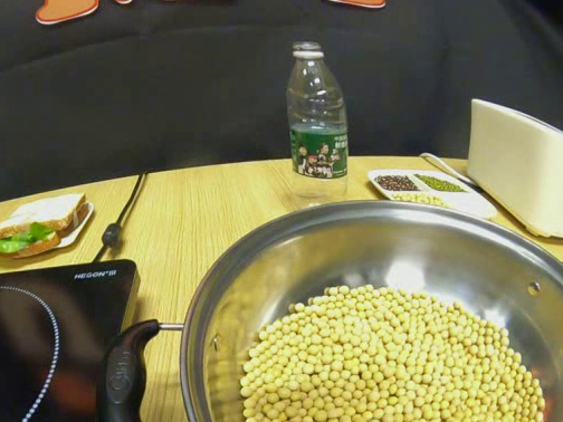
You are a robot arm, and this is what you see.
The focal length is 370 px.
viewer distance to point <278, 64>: 62 centimeters
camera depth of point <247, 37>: 59 centimeters
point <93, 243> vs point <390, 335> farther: point <93, 243>
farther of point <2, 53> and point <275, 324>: point <2, 53>
